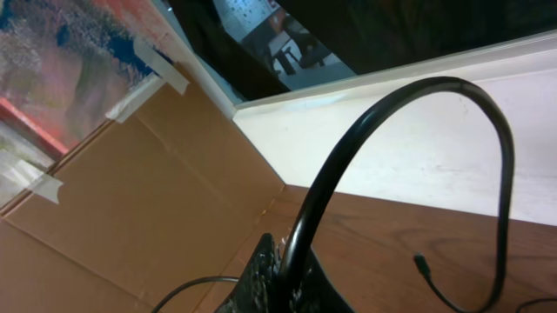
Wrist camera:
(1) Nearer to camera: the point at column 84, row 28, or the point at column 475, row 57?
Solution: The point at column 475, row 57
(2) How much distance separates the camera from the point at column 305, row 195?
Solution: 103.9cm
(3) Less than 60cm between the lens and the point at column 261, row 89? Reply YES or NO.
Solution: NO
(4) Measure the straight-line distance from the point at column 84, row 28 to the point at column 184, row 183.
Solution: 55.0cm
